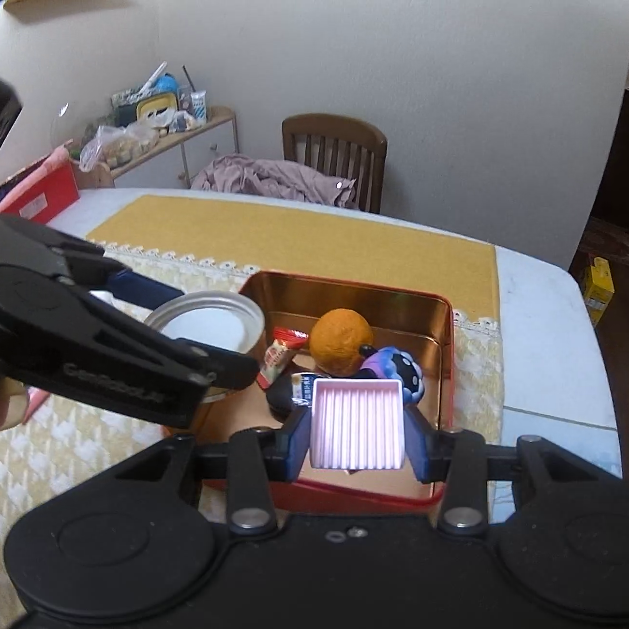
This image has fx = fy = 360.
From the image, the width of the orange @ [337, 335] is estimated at 4.0 cm.
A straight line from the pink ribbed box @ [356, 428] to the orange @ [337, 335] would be 13.3 cm long.
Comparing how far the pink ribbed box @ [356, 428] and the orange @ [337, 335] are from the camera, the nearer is the pink ribbed box.
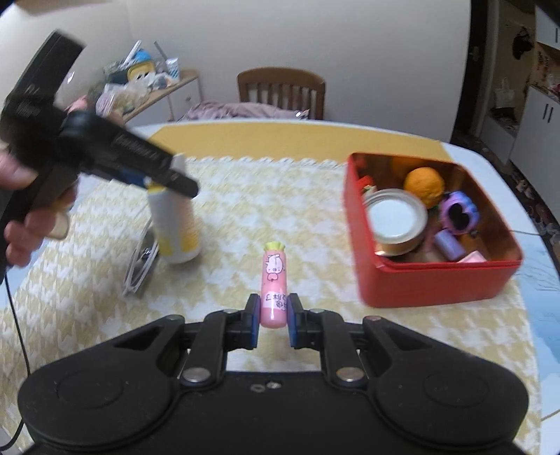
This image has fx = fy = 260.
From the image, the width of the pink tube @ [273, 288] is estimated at 1.5 cm.
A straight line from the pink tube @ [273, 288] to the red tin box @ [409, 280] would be 11.7 cm long.
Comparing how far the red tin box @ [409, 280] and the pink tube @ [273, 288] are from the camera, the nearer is the pink tube.
